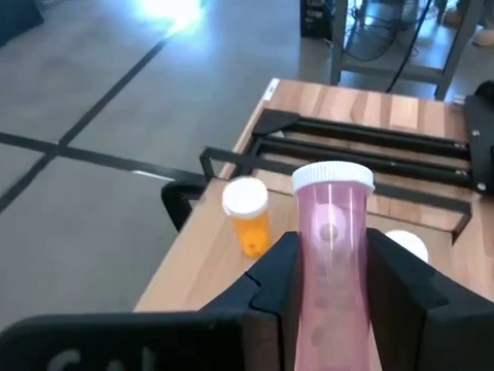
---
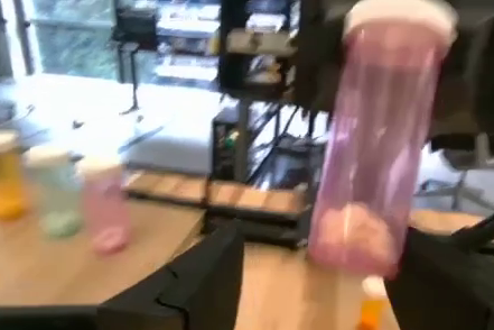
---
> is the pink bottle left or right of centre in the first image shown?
Right.
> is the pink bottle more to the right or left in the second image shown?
Left.
